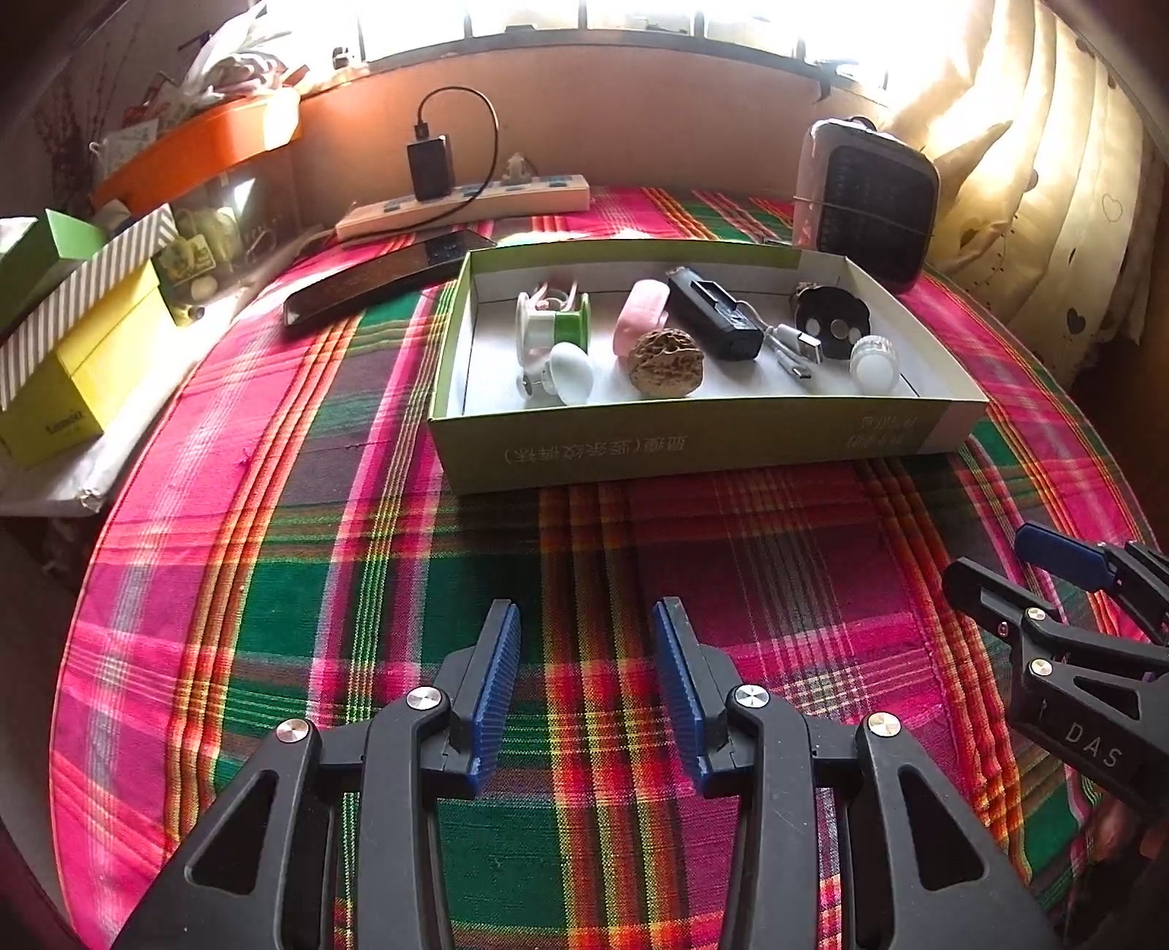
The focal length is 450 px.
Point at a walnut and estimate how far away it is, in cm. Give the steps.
Pixel: (663, 361)
Edges: (627, 363), (702, 363)
Apparent size = 702 - 627 = 75 px
Actual size ~ 3.0 cm
Distance = focal length * actual size / apparent size = 450 * 3.0 / 75 = 18.0 cm
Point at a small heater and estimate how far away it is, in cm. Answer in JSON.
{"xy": [866, 193], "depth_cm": 22.1}
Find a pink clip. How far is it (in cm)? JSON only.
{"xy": [643, 311], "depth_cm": 18.9}
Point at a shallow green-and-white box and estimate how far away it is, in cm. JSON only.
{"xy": [749, 413], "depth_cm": 13.7}
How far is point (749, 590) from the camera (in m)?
0.133
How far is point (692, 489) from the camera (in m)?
0.158
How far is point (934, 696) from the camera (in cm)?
10.4
